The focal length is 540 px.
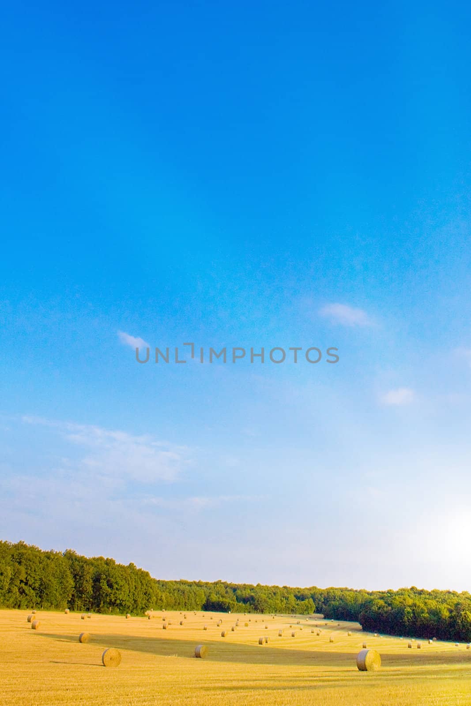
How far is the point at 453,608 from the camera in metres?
76.3

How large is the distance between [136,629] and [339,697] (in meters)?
43.6

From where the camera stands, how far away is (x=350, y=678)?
27578mm

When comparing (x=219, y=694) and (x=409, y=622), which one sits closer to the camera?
(x=219, y=694)

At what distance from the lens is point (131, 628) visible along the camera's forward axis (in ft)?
192

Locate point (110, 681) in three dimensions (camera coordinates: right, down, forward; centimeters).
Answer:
(-516, 1355, 2233)

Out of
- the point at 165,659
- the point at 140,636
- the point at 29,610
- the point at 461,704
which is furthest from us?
the point at 29,610

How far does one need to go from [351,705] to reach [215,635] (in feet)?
148

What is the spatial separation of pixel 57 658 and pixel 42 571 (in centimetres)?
5206

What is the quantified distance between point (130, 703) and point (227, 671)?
12657 mm

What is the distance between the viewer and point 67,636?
44.2 metres

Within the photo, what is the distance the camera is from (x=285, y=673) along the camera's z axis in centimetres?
2881

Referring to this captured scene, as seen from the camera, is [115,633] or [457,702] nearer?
[457,702]

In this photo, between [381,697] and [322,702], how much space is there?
3.05 meters

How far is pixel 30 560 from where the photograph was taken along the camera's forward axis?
77312 mm

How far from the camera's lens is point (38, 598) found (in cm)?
7631

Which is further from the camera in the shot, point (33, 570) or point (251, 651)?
point (33, 570)

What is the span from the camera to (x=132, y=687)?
20.7 meters

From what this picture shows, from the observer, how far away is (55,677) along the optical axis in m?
23.1

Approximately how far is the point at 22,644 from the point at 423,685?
2612cm

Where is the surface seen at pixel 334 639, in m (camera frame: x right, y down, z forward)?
(12.02, 34.64, 65.62)

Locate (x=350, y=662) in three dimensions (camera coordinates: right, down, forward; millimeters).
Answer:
(8145, 21891, 38344)

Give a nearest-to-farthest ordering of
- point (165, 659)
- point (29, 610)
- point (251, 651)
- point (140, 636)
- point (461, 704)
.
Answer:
point (461, 704) → point (165, 659) → point (251, 651) → point (140, 636) → point (29, 610)
